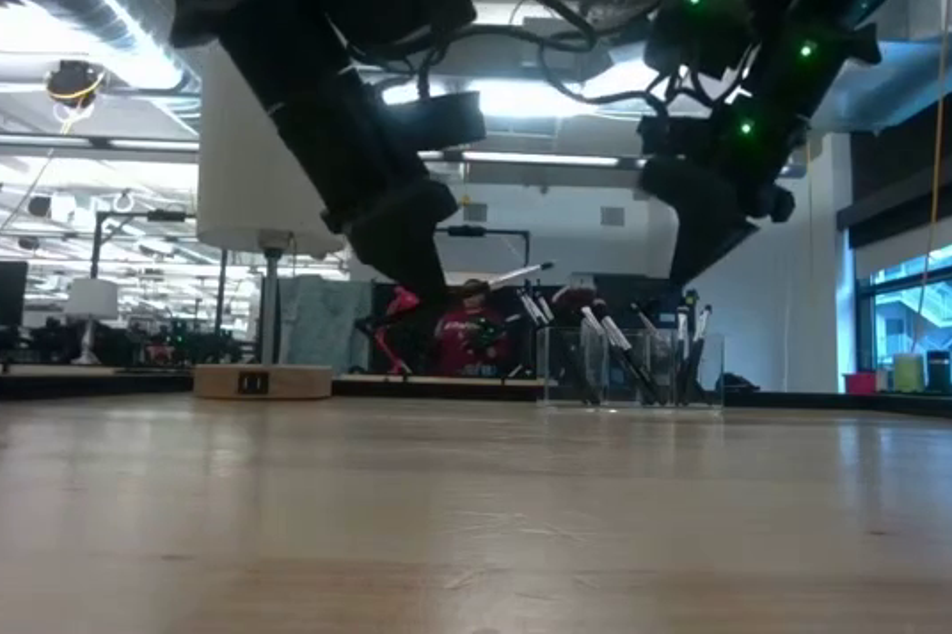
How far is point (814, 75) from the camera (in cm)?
39.0
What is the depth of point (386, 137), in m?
0.324
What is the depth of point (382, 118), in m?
0.322
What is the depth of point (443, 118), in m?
0.335
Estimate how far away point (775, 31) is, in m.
0.399
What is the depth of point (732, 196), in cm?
38.7
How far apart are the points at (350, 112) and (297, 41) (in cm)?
4.2
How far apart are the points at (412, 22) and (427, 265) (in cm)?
13.7
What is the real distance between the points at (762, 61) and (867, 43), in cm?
6.4
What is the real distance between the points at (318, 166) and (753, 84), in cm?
30.1
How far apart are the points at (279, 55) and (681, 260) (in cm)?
32.3
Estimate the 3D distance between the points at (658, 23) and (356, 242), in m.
0.281
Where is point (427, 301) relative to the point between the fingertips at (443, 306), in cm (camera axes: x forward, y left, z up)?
-1.7, 0.8, 0.3
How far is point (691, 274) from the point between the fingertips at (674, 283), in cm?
2.0
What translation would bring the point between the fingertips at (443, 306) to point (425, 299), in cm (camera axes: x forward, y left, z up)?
-1.8, 0.9, 0.4
